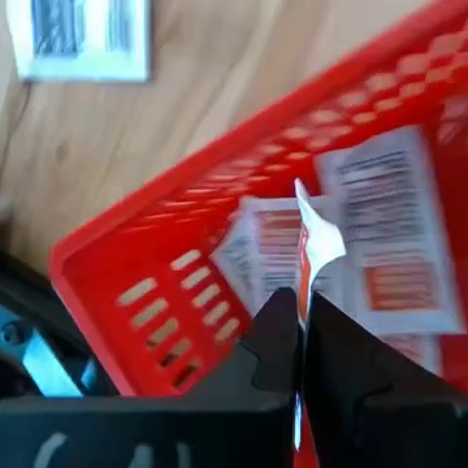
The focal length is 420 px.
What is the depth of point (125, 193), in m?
0.161
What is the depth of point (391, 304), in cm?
13.0
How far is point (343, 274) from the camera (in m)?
0.132
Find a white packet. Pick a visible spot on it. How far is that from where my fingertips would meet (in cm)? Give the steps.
Where the fingertips would meet: pixel (301, 312), depth ≈ 11.0 cm
White packet: pixel (376, 174), depth ≈ 12.4 cm
Forward = object depth - fingertip depth = 12.4 - 11.0 = 1.4 cm
Right of the fingertips ≈ 2.3 cm
Down from the fingertips ≈ -3.8 cm
Total distance = sqrt(forward^2 + right^2 + down^2) = sqrt(1.4^2 + 2.3^2 + (-3.8)^2) = 4.7 cm
